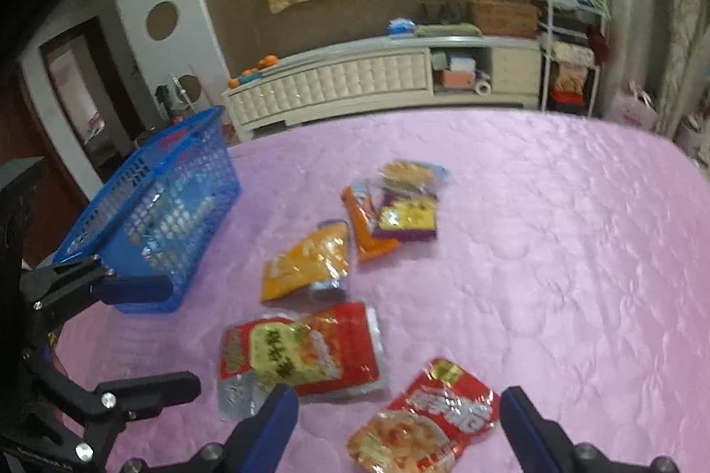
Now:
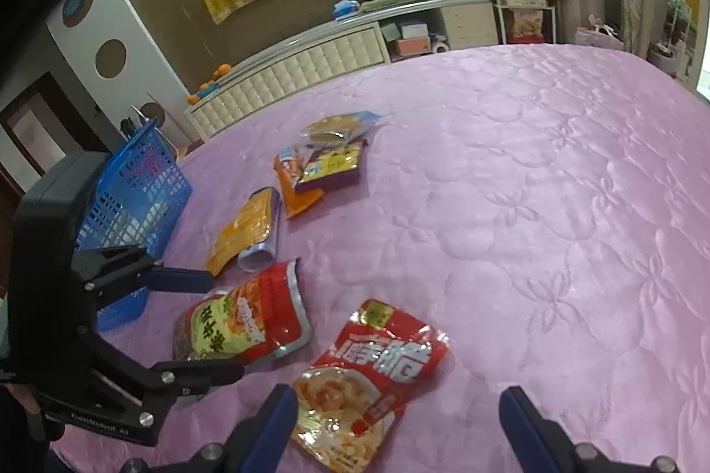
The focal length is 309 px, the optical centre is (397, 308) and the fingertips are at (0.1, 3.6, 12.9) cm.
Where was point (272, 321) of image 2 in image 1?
[351, 361]
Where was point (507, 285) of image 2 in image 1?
[550, 363]
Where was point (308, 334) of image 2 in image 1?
[384, 379]
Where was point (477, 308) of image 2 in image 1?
[525, 379]
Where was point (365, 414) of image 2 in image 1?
[431, 454]
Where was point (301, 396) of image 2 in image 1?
[374, 432]
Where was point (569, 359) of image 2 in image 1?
[585, 427]
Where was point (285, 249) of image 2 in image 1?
[354, 288]
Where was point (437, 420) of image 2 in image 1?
[488, 463]
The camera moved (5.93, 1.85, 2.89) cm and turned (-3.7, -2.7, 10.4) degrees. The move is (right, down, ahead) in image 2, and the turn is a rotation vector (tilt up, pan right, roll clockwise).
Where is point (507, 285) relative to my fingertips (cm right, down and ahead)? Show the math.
In image 1: (550, 363)
Lens distortion: too large to triangulate
Estimated depth ≈ 16.3 cm
Right of the camera ≈ 6.1 cm
Down from the camera ≈ -1.3 cm
From the fingertips = (right, down, depth) - fingertips = (6.1, -1.3, 16.3) - (0.1, 3.6, 12.9) = (6.0, -4.9, 3.4) cm
If I closed now, would that point be between the fingertips? no
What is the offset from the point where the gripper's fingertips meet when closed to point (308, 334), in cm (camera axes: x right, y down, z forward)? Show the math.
In image 1: (384, 379)
Lens distortion: small
With the camera's turn undone = (384, 379) rotated by (3.7, 2.7, -10.4) degrees = (410, 358)
Shift in x = 410 - 308 = 102 px
Pixels from centre = 410 - 397 = 13 px
Depth = (focal length * move right - pixels from centre * move ahead) / shift = (309 * 5.93 - 13 * 2.89) / 102 = (1832.37 - 37.57) / 102 = 1794.8 / 102 = 17.6 cm
Right of the camera ≈ -5.2 cm
Down from the camera ≈ 1.5 cm
From the fingertips = (right, down, depth) - fingertips = (-5.2, 1.5, 17.6) - (0.1, 3.6, 12.9) = (-5.3, -2.1, 4.7) cm
If I closed now, would that point be between the fingertips? no
